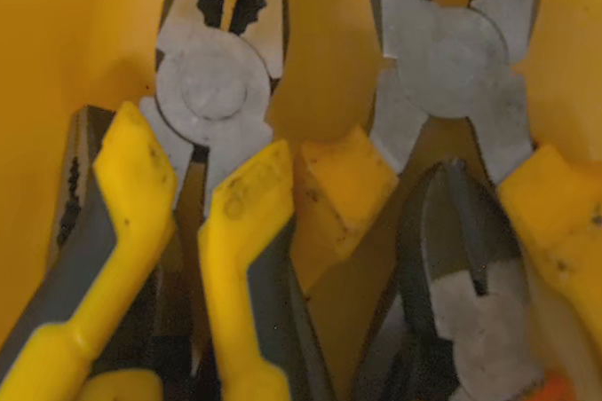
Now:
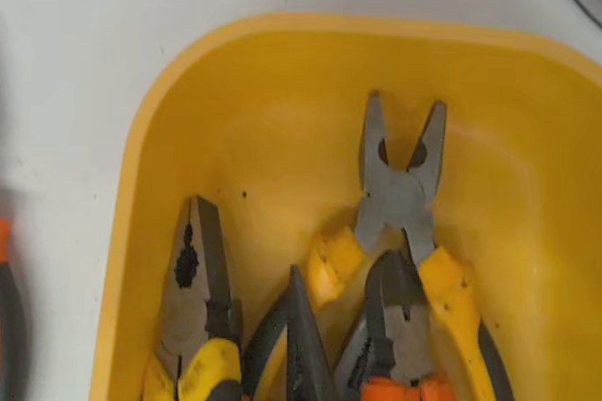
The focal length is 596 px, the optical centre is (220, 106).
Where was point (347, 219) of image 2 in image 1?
[357, 113]
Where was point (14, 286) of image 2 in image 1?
out of view
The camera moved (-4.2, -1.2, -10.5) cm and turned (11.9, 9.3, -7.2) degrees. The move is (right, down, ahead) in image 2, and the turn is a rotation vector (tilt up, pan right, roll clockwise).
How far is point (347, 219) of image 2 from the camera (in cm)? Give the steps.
Match in image 1: (357, 113)
Lens distortion: small, but non-square pixels can throw off triangulation
Depth by eye ~ 23.6 cm
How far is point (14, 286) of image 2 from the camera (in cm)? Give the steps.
Match in image 1: out of view, so can't triangulate
Depth by eye ~ 24.1 cm
